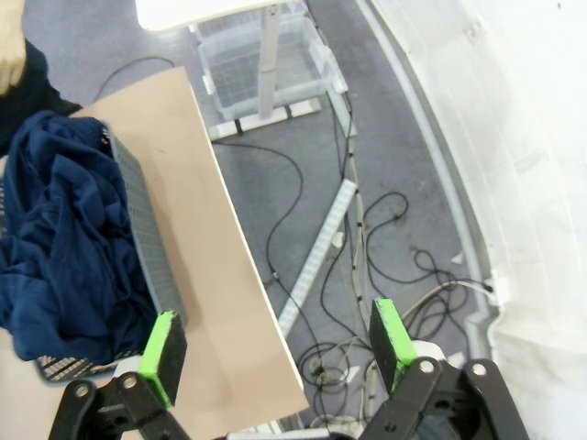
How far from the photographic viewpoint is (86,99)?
132.5cm

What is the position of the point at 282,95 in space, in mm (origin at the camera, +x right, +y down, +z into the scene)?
(-43, -547, 1296)

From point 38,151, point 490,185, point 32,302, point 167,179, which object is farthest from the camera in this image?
point 490,185

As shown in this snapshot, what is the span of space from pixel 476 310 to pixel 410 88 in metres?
1.117

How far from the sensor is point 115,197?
13.09 inches

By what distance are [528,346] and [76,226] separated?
4.710ft

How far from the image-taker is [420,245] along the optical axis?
1.407m

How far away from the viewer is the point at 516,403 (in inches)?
44.88

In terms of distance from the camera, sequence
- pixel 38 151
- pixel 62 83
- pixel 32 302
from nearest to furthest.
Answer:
1. pixel 32 302
2. pixel 38 151
3. pixel 62 83

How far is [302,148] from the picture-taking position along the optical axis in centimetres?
140.0

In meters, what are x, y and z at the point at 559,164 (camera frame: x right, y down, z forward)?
(0.847, -0.204, 0.802)

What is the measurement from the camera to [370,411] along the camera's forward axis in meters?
1.309

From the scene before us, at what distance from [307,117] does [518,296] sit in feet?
3.981

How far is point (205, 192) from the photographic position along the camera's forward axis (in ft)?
1.565

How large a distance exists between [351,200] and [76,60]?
159.2 cm

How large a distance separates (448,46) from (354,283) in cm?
107.4

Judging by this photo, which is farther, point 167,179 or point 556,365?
point 556,365

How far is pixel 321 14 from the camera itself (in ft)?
4.847

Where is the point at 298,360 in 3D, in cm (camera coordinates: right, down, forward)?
(2.1, 55.6, 133.1)

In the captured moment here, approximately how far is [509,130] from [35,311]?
4.360 ft

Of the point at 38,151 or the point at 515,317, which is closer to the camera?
the point at 38,151

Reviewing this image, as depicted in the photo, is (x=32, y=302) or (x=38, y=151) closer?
(x=32, y=302)

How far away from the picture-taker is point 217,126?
135.4 cm
